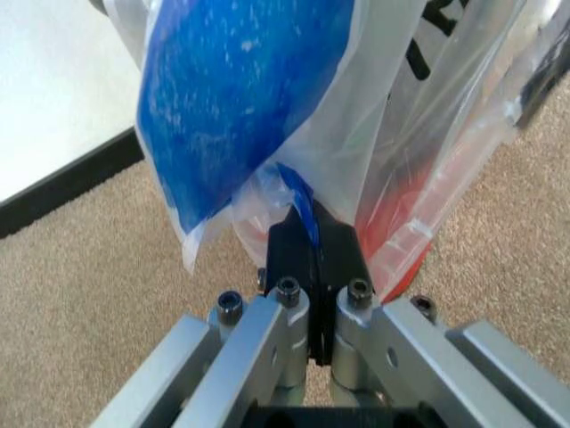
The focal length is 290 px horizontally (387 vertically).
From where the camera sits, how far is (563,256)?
0.874 ft

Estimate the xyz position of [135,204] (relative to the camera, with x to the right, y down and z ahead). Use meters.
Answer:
(-0.236, -0.013, 0.467)

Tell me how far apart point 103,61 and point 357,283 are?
1.531 feet

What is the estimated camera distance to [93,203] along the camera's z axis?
0.50 metres

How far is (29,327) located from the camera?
0.41 metres

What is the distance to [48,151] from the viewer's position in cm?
46.6

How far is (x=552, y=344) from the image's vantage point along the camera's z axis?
0.24m

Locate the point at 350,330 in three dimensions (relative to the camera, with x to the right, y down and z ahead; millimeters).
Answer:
(21, 27, 89)

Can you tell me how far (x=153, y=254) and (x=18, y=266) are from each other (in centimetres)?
27.6

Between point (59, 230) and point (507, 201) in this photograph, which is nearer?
point (507, 201)

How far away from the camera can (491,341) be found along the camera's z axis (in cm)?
6.8

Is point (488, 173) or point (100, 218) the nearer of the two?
point (488, 173)

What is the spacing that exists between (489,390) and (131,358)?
1.223 feet

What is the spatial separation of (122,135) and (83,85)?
0.08m

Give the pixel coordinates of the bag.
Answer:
[240,107]

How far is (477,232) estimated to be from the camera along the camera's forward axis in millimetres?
297

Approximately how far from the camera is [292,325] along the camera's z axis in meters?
0.09
